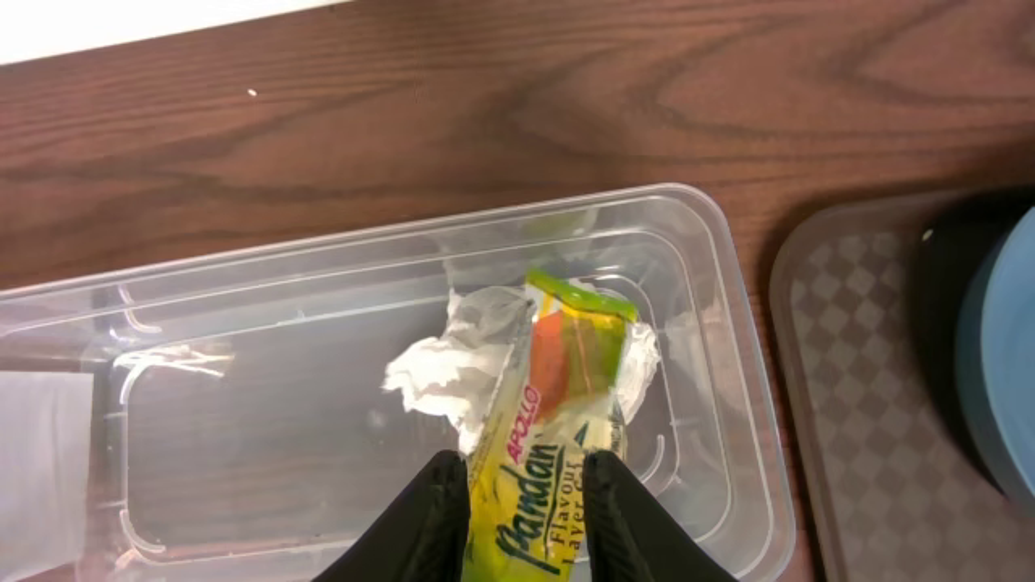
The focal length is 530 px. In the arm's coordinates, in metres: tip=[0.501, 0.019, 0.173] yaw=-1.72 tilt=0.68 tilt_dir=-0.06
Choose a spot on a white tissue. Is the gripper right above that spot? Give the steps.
White tissue: pixel (443, 374)
Going straight down, the gripper lands at: (544, 434)
Offset right in the image ~ -0.046 m
Offset up in the image ~ 0.029 m
Image right, in the arm's axes = (cos(yaw), sin(yaw)) = (cos(-1.72), sin(-1.72)) = (-0.149, -0.989)
Image up, in the arm's axes = (-sin(yaw), cos(yaw)) = (0.989, -0.149)
Move = offset right * image right + offset up * image up = -0.046 * (-0.149, -0.989) + 0.029 * (0.989, -0.149) = (0.036, 0.041) m
Goal = tip + move = (0.501, 0.019) + (0.036, 0.041) = (0.537, 0.060) m
Length of the move = sqrt(0.036**2 + 0.041**2) = 0.055 m
Lined up (within 0.02 m)? 0.055 >= 0.02, so no
